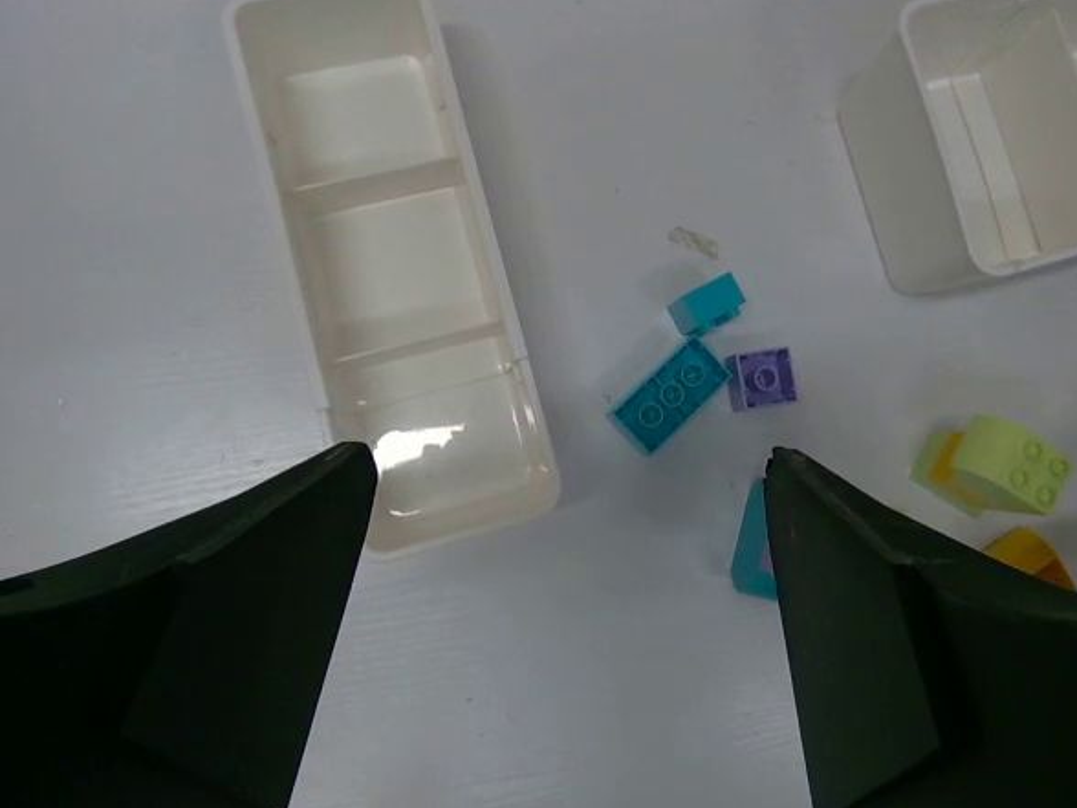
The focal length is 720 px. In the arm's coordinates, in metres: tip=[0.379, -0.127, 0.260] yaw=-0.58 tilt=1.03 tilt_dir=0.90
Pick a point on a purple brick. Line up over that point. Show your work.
Purple brick: at (762, 374)
Where the gripper would land: (507, 475)
Gap right in the image ≈ 0.141 m
Gap up in the image ≈ 0.057 m
Image right, in the arm's axes = (cos(yaw), sin(yaw)) = (cos(-0.58), sin(-0.58)) = (0.836, -0.548)
Image up, in the arm's axes = (-sin(yaw), cos(yaw)) = (0.548, 0.836)
Move = gap right × image right + gap up × image up = 0.141 × (0.836, -0.548) + 0.057 × (0.548, 0.836) = (0.149, -0.030) m
New position = tip + move = (0.379, -0.127) + (0.149, -0.030) = (0.528, -0.157) m
Distance to move = √(0.149² + (-0.030)²) = 0.152 m
Already lined up (within 0.02 m)? 0.152 ≥ 0.02, so no
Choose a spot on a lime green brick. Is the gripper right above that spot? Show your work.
Lime green brick: at (1002, 462)
Where the gripper would land: (507, 475)
Gap right in the image ≈ 0.239 m
Gap up in the image ≈ 0.007 m
Image right, in the arm's axes = (cos(yaw), sin(yaw)) = (cos(-0.58), sin(-0.58)) = (0.836, -0.548)
Image up, in the arm's axes = (-sin(yaw), cos(yaw)) = (0.548, 0.836)
Move = gap right × image right + gap up × image up = 0.239 × (0.836, -0.548) + 0.007 × (0.548, 0.836) = (0.204, -0.125) m
New position = tip + move = (0.379, -0.127) + (0.204, -0.125) = (0.583, -0.252) m
Distance to move = √(0.204² + (-0.125)²) = 0.239 m
Lined up (within 0.02 m)? 0.239 ≥ 0.02, so no
